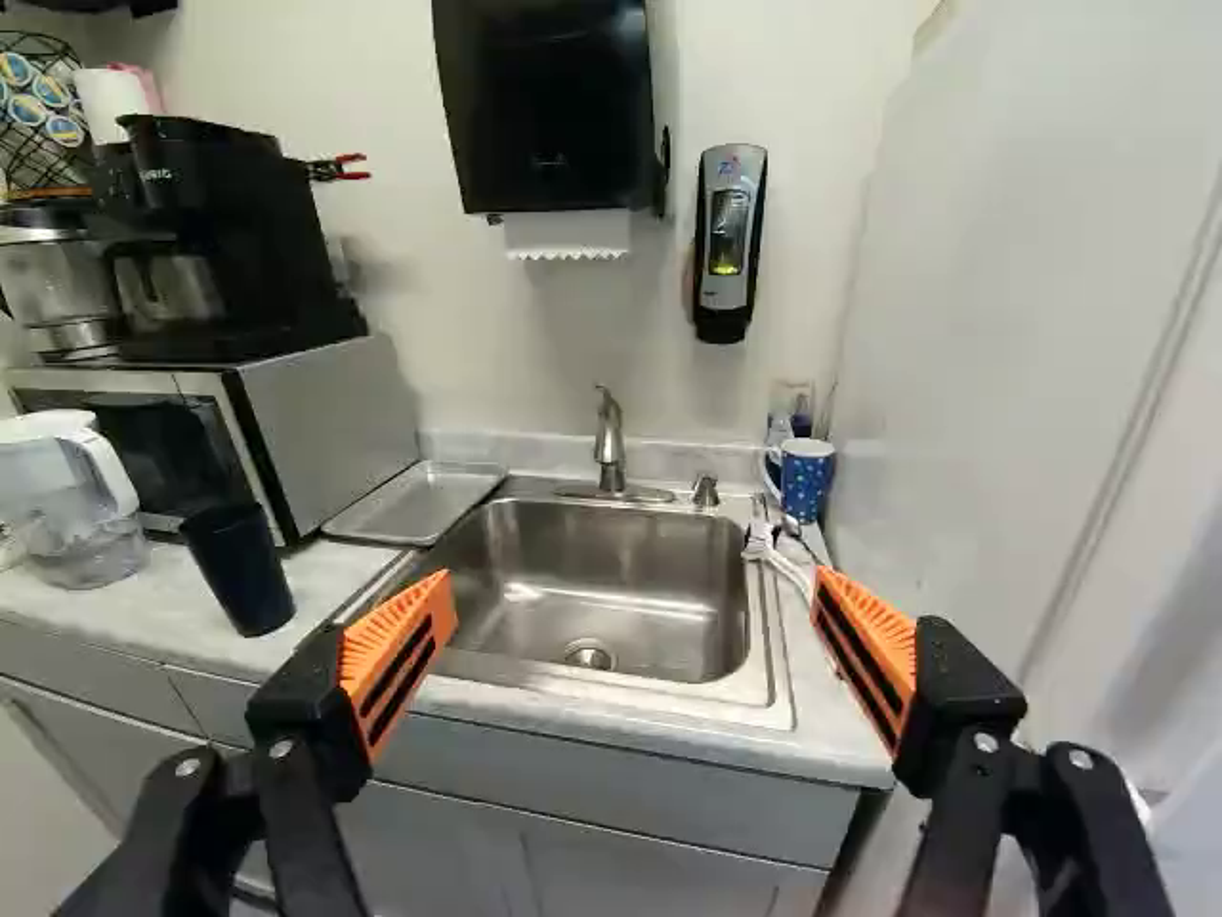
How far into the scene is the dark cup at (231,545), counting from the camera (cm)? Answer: 55.3 centimetres.
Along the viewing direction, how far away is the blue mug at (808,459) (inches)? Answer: 30.4 inches.
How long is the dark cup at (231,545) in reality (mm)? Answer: 176 millimetres.
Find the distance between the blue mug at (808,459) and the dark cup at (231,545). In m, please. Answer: 0.828 metres.
